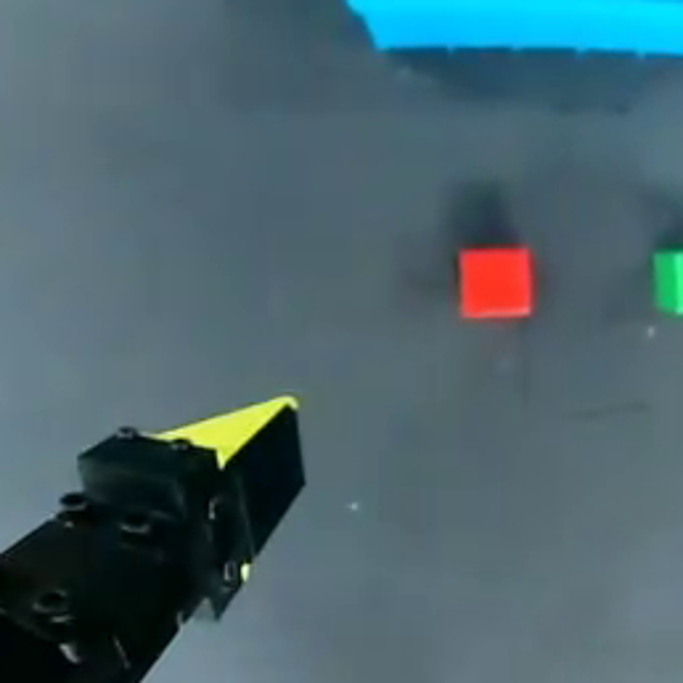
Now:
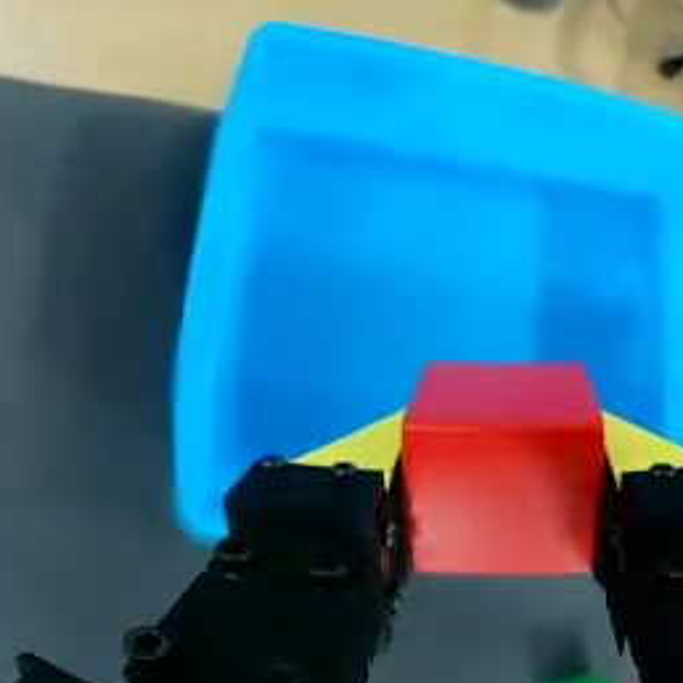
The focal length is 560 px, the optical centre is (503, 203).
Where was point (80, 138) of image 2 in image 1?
out of view
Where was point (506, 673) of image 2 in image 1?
[626, 241]
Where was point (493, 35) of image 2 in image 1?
out of view
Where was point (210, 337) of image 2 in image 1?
out of view
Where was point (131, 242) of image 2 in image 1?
out of view
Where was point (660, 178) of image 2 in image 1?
out of view
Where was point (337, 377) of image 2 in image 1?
out of view
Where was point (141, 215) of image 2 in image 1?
out of view
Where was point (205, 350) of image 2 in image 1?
out of view
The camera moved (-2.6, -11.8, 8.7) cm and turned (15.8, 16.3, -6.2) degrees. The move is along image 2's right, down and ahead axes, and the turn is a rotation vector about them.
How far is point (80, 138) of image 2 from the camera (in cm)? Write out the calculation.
In image 1: out of view, so can't triangulate
Estimated depth ≈ 19.8 cm
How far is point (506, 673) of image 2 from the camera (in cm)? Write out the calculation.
In image 1: (626, 241)
Lens distortion: too large to triangulate
Estimated depth ≈ 19.3 cm
